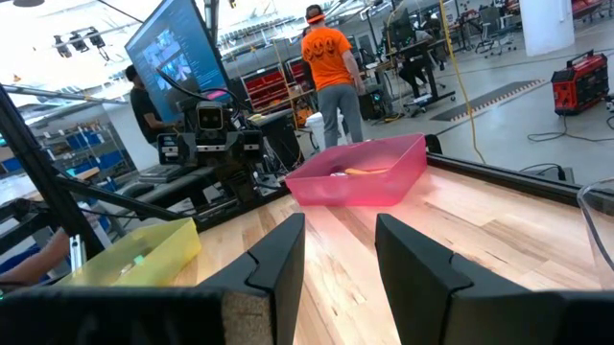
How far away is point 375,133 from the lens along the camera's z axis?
148.07 inches

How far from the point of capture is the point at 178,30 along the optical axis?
109.3cm

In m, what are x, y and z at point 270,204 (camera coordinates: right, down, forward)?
(-0.098, 0.071, 0.724)

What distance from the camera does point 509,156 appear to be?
2.165 m

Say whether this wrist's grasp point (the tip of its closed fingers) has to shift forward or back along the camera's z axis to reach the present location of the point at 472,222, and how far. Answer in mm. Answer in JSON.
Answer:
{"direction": "forward", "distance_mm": 275}

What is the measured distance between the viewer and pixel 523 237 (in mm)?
330

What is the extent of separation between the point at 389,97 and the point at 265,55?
1.942m

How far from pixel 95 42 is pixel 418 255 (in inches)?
200.68

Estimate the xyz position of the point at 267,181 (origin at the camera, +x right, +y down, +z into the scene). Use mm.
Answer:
(-119, 20, 822)

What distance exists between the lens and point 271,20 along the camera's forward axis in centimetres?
454.6

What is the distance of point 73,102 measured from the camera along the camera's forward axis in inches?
155.36

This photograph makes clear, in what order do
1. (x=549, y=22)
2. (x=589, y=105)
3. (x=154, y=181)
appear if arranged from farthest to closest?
1. (x=549, y=22)
2. (x=589, y=105)
3. (x=154, y=181)

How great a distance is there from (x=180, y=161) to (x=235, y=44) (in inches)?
174.20

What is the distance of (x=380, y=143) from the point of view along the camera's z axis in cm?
69.4

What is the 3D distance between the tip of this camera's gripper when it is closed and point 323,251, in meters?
0.346

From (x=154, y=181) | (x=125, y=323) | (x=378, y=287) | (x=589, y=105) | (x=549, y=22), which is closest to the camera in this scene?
(x=125, y=323)

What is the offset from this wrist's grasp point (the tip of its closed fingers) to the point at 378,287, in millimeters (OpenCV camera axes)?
(61, 105, 228)

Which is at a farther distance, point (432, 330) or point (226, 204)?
point (226, 204)

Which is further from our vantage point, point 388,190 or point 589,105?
point 589,105

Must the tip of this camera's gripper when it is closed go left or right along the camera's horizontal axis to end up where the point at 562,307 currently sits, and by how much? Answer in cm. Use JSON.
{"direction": "right", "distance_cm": 1.9}

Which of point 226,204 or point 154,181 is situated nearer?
point 226,204

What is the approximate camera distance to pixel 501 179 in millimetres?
455

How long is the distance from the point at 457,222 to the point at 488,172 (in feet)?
0.454

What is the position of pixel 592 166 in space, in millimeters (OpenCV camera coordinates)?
(1589, -45, 1745)

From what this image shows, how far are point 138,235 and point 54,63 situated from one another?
4501mm

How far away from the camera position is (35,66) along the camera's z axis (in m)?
3.756

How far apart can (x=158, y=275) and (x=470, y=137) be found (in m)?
2.784
